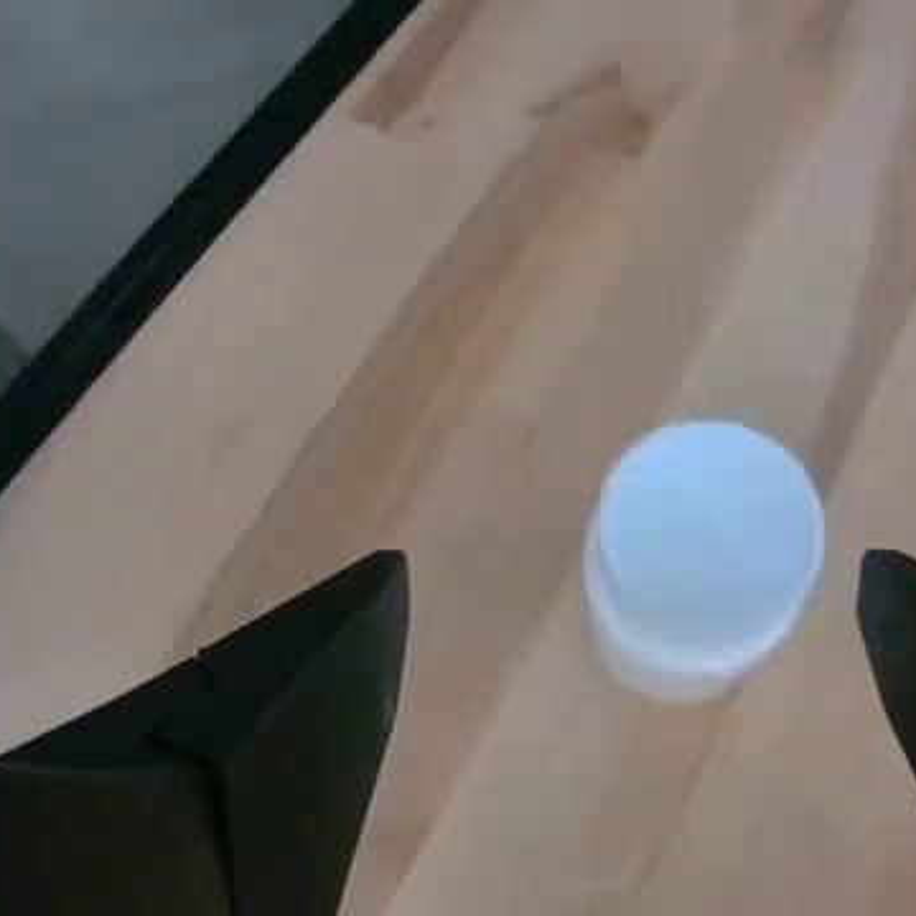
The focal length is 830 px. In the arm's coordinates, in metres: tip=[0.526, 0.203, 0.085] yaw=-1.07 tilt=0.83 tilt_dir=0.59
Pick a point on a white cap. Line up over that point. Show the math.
White cap: at (708, 525)
Spot straight below the gripper: (655, 635)
Offset right in the picture: about 0.009 m
Offset up in the picture: about 0.016 m
Picture right, in the arm's axes = (cos(yaw), sin(yaw)) = (cos(-1.07), sin(-1.07)) = (0.480, -0.877)
Picture up, in the arm's axes = (-sin(yaw), cos(yaw)) = (0.877, 0.480)
Move = offset right * picture right + offset up * picture up = 0.009 * (0.480, -0.877) + 0.016 * (0.877, 0.480) = (0.018, 0.000) m
Target = tip + move = (0.526, 0.203) + (0.018, 0.000) = (0.544, 0.203) m
Length of the move = sqrt(0.018^2 + 0.000^2) = 0.018 m
Lined up to begin with (within 0.02 m)? 0.018 < 0.02, so yes
